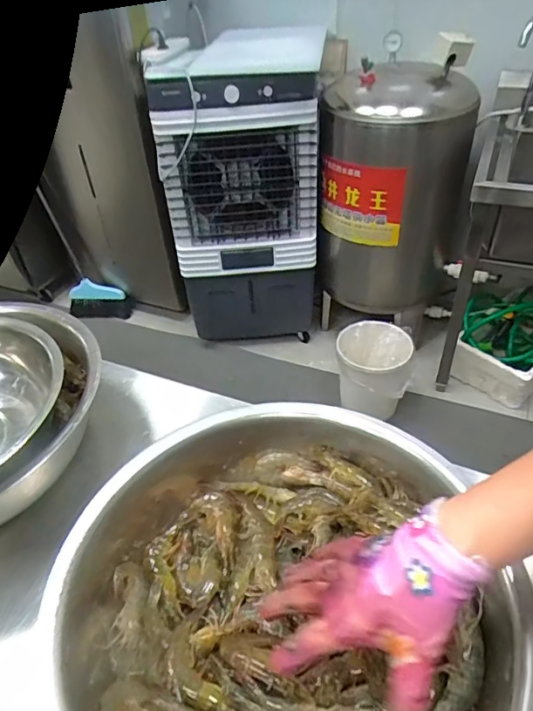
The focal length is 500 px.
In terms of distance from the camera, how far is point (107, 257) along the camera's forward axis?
2027 millimetres

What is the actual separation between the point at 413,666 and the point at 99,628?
0.28 m

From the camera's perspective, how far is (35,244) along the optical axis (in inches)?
87.19

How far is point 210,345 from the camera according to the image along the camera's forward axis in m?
1.96

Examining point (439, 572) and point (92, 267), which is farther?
point (92, 267)

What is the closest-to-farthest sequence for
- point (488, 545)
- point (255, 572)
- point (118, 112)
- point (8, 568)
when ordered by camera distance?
1. point (488, 545)
2. point (255, 572)
3. point (8, 568)
4. point (118, 112)

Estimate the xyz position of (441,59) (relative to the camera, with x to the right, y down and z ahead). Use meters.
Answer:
(0.466, -0.786, 1.336)

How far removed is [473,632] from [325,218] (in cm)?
138.2

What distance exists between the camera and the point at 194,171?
1506 millimetres

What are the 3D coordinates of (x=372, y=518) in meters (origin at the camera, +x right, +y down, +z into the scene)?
(0.104, 0.159, 0.491)

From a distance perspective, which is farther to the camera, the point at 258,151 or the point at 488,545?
the point at 258,151

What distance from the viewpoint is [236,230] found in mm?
1640

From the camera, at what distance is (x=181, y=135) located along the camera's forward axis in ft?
4.64

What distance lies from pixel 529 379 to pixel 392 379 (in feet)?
1.48

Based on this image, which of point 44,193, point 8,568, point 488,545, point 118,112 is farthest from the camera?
point 44,193

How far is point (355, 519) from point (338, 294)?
1.33m

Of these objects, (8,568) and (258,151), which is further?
(258,151)

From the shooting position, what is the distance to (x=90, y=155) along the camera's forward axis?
5.667 feet

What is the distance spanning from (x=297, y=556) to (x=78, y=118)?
164.2 centimetres

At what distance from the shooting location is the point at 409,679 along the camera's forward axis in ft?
1.09

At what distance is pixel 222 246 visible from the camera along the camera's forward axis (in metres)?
1.66

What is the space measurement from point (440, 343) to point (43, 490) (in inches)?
60.45

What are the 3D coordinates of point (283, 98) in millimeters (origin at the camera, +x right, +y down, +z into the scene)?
(45, -697, 1365)
